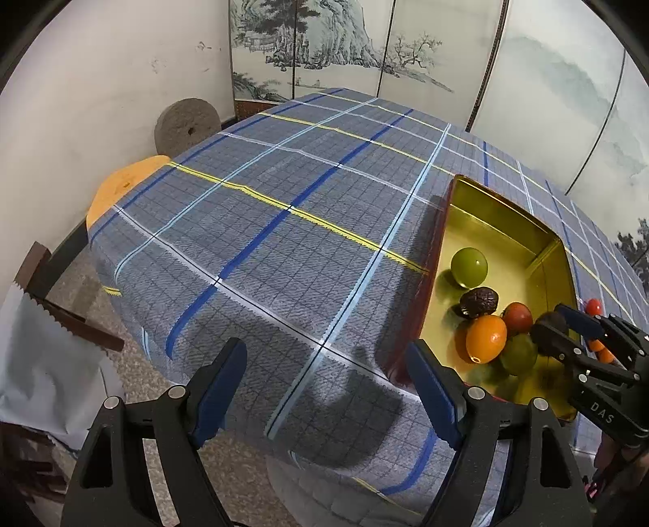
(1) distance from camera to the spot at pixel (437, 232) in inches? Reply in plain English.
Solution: Close to 8 in.
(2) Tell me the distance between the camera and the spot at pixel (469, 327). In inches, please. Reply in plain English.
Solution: Roughly 7 in from the viewpoint.
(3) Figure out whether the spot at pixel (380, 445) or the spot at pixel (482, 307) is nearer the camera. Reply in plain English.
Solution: The spot at pixel (380, 445), by the look of it.
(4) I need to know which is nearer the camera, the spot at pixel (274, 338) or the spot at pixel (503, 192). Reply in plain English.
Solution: Pretty sure it's the spot at pixel (274, 338).
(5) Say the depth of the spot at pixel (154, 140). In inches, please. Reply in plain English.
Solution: The spot at pixel (154, 140) sits about 41 in away.
